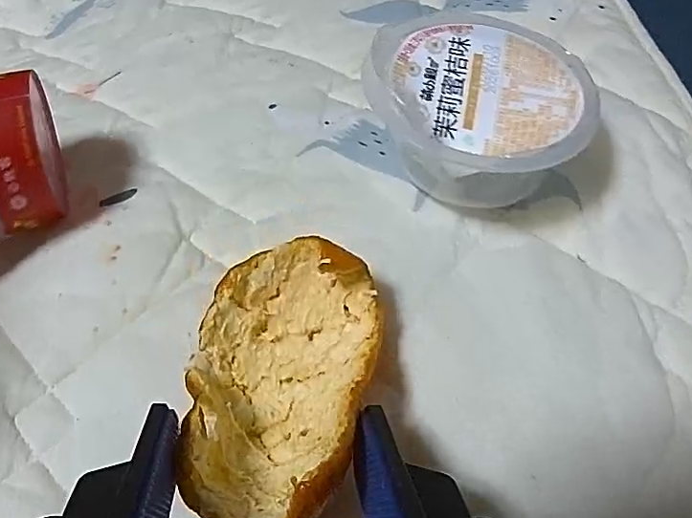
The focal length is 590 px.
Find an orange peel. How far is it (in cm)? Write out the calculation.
Pixel: (279, 382)
Edges: (188, 362), (361, 410)
Span in the image = √((361 - 188)² + (410 - 362)²) = 180 px
True span ≈ 3.9 cm
Depth = focal length · true span / span in the image = 590 · 3.9 / 180 = 12.8 cm
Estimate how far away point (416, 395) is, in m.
0.14
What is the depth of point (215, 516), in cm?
11.0
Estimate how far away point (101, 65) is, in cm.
27.7
